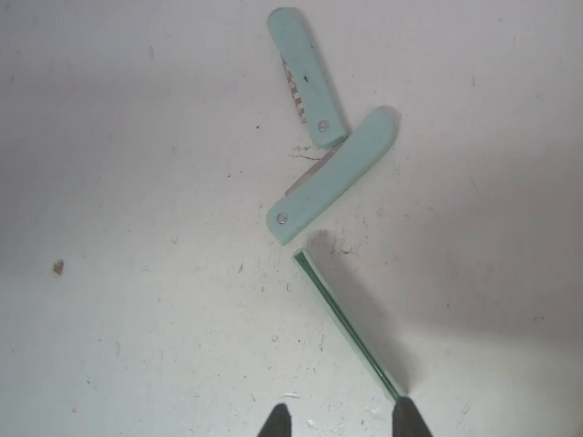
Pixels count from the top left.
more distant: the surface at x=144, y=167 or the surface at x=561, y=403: The surface at x=144, y=167.
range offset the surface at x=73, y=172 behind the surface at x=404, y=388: 0.08 m.
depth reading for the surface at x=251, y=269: 0.20 m.
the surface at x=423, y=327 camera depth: 0.17 m.
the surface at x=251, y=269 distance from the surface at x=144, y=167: 0.11 m.
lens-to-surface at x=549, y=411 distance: 0.15 m.
